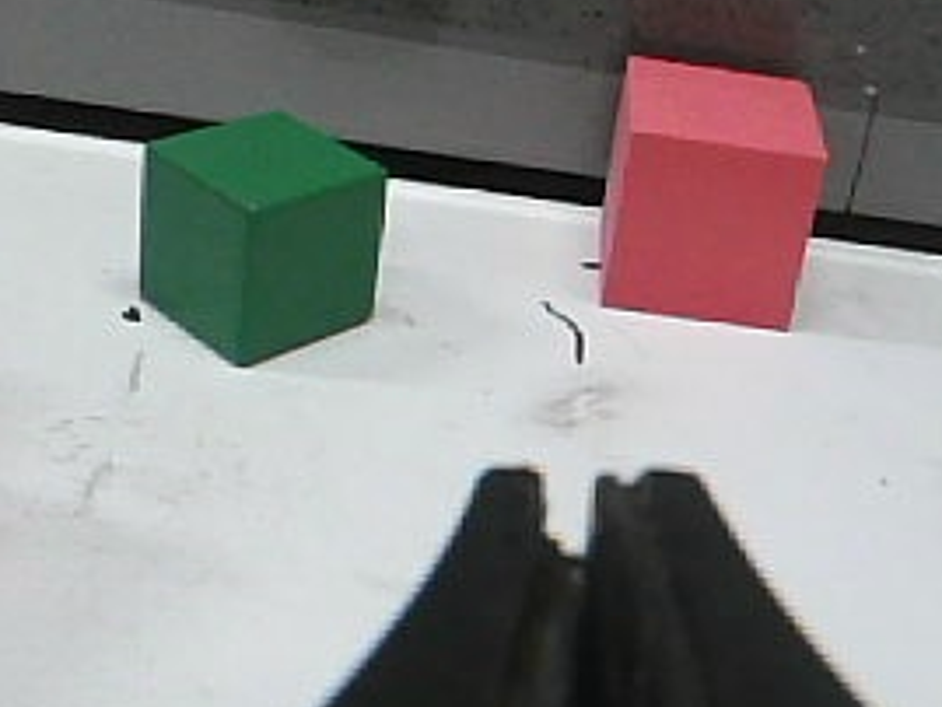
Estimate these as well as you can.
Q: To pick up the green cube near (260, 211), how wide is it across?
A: About 0.064 meters
